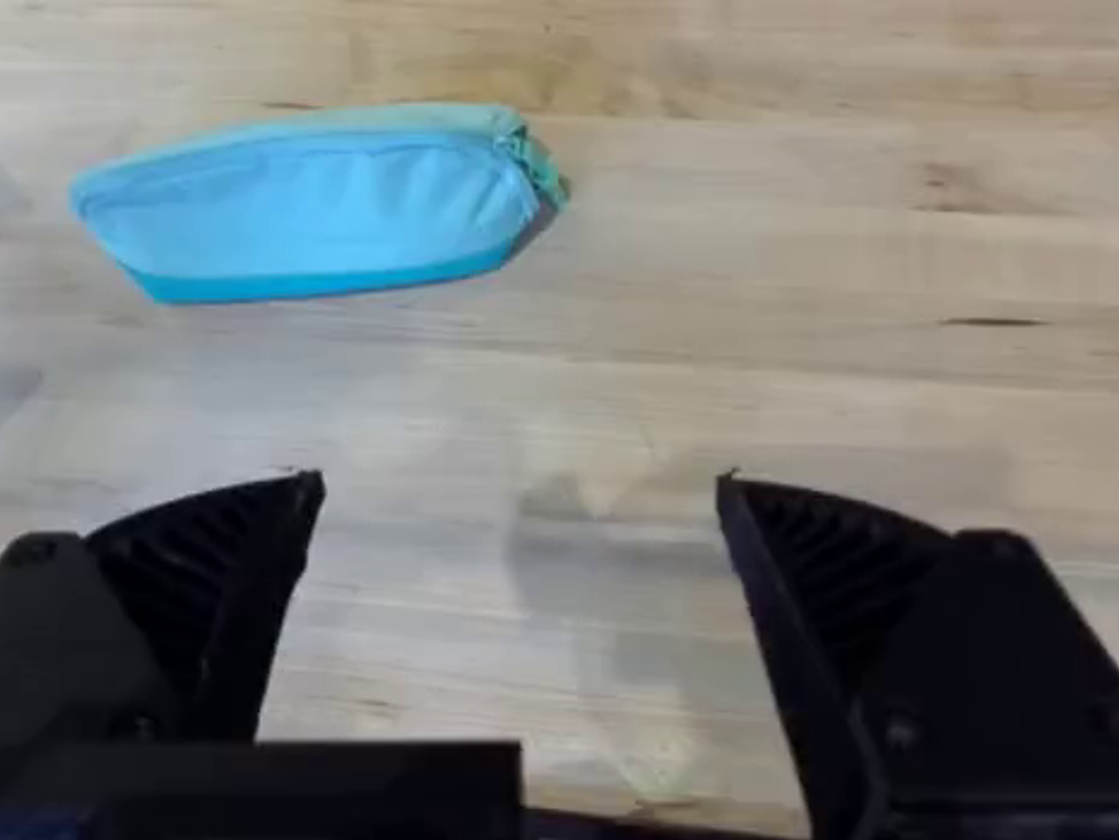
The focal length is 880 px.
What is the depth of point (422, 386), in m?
0.492
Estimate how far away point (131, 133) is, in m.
0.523
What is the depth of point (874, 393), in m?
0.465
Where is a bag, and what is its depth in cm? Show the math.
Location: (321, 198)
Endpoints: (90, 231), (561, 175)
Apparent size = √((561 - 90)² + (231 - 175)²) = 474 px
Real size ≈ 24.1 cm
Depth = focal length × real size / apparent size = 880 × 24.1 / 474 = 44.7 cm
